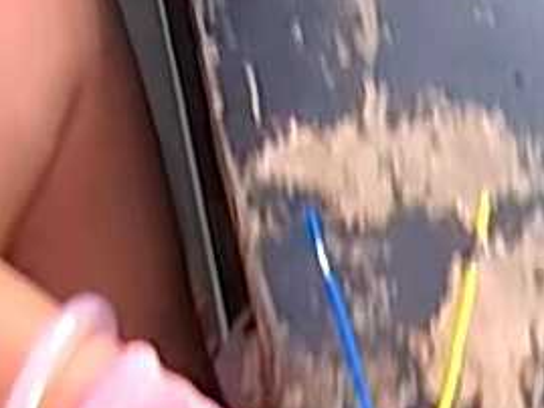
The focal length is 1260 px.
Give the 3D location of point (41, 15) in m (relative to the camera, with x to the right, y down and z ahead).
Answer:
(-0.096, -0.079, 0.539)

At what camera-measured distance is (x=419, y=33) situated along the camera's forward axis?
0.503 m

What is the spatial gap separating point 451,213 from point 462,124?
0.039 m

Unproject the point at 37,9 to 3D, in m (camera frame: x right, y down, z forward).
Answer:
(-0.098, -0.082, 0.538)

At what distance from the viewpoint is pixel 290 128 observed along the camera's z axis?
0.471 meters

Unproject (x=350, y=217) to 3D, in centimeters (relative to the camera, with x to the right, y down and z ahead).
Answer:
(2.9, 0.5, 45.7)

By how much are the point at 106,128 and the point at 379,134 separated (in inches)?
5.31

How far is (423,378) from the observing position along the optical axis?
0.430 metres

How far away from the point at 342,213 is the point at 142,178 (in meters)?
0.128

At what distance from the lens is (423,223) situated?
459 mm

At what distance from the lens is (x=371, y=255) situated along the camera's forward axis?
0.449 m

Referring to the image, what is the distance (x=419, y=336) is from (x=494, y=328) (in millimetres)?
27

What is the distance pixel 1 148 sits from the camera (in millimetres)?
550

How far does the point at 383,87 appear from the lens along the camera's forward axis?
48.9cm

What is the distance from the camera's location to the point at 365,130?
1.561 ft

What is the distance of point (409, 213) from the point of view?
0.461 meters

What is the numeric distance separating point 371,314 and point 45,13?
20.2 centimetres
